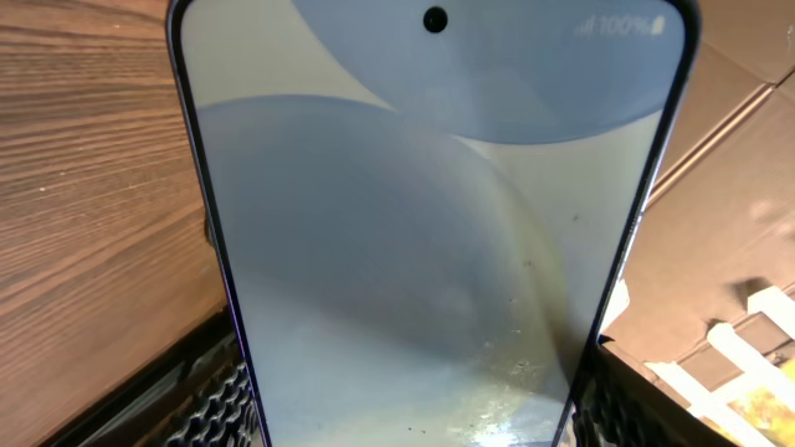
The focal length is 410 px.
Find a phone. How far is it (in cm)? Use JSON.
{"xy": [429, 134], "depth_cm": 6.7}
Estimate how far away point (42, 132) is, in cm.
14.5
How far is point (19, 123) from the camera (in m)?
0.136
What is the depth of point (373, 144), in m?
0.068
